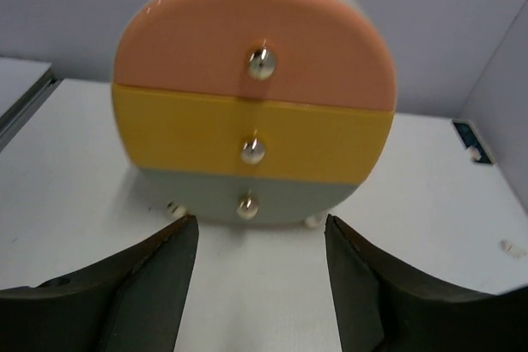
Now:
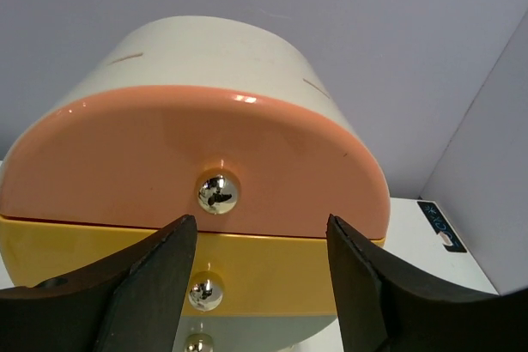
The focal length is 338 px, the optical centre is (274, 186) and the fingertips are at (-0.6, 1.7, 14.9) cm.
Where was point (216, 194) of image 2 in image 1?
[260, 66]
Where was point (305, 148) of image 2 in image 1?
[325, 28]
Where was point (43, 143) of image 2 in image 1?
[142, 28]
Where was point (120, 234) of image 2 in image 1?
[193, 99]
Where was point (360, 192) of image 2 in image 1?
[368, 67]
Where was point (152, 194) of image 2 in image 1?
[215, 66]
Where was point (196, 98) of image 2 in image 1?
out of view
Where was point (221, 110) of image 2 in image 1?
out of view
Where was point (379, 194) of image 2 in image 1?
[384, 69]
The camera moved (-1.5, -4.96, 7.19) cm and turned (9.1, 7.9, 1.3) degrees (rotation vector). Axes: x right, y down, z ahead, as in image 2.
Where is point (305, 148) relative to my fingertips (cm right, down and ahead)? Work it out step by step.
In image 1: (325, 28)
Lens distortion: small
Without the rotation = (325, 28) rotated by (-9.1, -7.9, -1.3) degrees = (274, 90)
Disparity in y = 90 - 148 = -58 px
Pixels from centre = 90 - 186 = -96 px
Depth = (focal length * move down - pixels from centre * move ahead) / disparity = (338 * (-4.96) - (-96) * 7.19) / (-58) = (-1676.48 - (-690.24)) / (-58) = -986.24 / (-58) = 17.0 cm
Right of the camera = (x - centre x) * depth / focal length = (305 - 274) * 17.0 / 338 = 1.6 cm
Down from the camera = (y - centre y) * depth / focal length = (148 - 186) * 17.0 / 338 = -1.9 cm
From the fingertips = (right, down, depth) - fingertips = (1.6, -1.9, 17.0) - (-0.6, 1.7, 14.9) = (2.2, -3.6, 2.1) cm
Is that point where the fingertips would close? no
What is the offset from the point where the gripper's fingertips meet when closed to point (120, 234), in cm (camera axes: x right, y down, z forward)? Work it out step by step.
In image 1: (193, 99)
Lens distortion: small
Without the rotation = (193, 99) rotated by (-9.1, -7.9, -1.3) degrees = (143, 154)
Disparity in y = 154 - 234 = -80 px
Pixels from centre = 154 - 186 = -32 px
Depth = (focal length * move down - pixels from centre * move ahead) / disparity = (338 * (-4.96) - (-32) * 7.19) / (-80) = (-1676.48 - (-230.08)) / (-80) = -1446.4 / (-80) = 18.1 cm
Right of the camera: about -8.4 cm
Down from the camera: about 2.6 cm
From the fingertips = (right, down, depth) - fingertips = (-8.4, 2.6, 18.1) - (-0.6, 1.7, 14.9) = (-7.8, 0.9, 3.2) cm
Is that point where the fingertips would close? no
